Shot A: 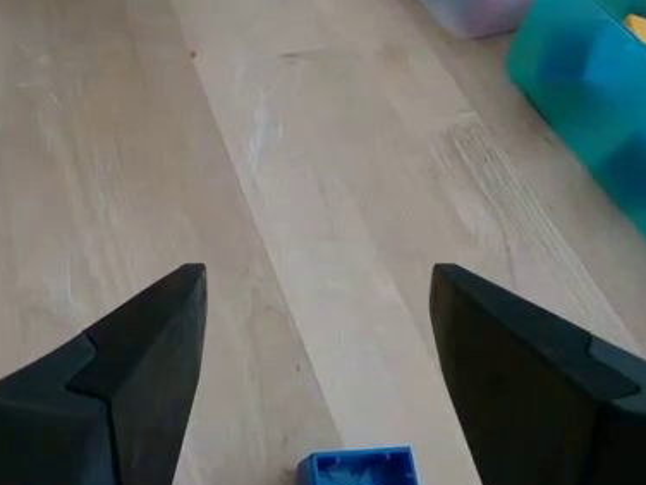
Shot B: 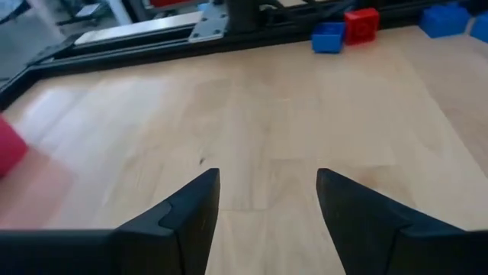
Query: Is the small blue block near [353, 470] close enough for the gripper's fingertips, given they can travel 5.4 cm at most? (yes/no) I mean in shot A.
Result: no
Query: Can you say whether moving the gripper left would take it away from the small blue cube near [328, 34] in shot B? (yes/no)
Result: yes
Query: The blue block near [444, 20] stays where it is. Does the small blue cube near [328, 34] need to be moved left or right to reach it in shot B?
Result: right
